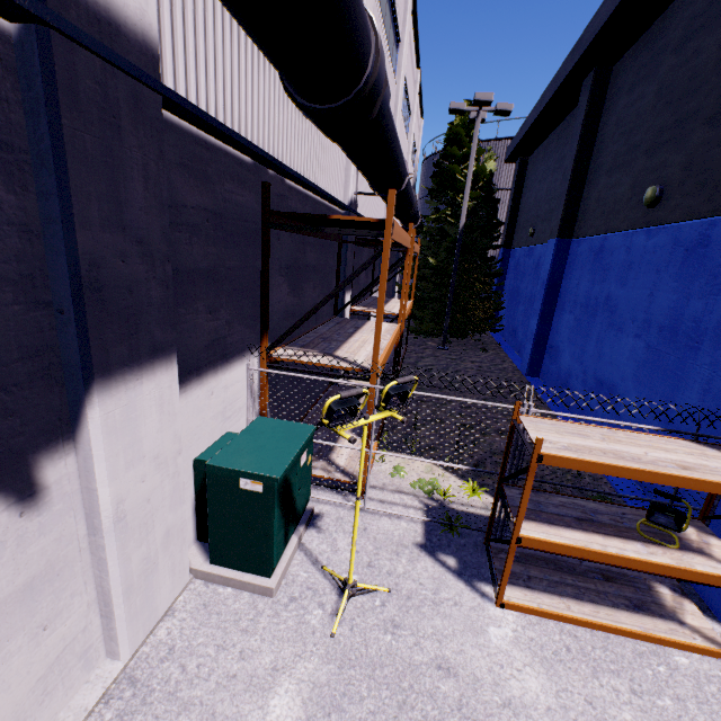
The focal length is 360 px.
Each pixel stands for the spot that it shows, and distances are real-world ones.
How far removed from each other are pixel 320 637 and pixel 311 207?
6.97 metres

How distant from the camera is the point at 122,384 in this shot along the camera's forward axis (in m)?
2.92

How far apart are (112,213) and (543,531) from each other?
5214mm

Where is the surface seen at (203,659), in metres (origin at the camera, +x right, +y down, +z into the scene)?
(-1.55, 2.94, 3.55)

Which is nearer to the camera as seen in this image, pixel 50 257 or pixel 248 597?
pixel 50 257

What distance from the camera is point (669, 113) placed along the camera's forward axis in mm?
7766

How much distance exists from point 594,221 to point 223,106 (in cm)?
1093

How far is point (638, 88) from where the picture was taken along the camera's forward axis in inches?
364

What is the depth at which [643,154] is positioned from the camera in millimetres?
8562

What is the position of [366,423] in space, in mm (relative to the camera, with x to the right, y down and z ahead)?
(63, 631, 3637)

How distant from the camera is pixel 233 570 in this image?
14.3 feet

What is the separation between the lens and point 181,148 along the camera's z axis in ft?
11.5

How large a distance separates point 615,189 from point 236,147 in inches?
401

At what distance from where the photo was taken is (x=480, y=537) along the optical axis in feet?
17.9

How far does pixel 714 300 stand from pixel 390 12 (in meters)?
14.2

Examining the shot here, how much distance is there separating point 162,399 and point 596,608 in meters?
5.50

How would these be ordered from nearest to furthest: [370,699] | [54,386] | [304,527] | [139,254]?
1. [54,386]
2. [139,254]
3. [370,699]
4. [304,527]

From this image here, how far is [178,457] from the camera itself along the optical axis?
3.78 m

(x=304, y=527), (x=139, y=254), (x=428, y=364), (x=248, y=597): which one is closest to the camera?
(x=139, y=254)

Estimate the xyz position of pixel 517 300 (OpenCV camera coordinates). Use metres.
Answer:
(8.11, -3.11, 18.59)

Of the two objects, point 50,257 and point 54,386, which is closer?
point 50,257

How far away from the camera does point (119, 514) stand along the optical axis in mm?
3086

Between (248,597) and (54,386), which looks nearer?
(54,386)
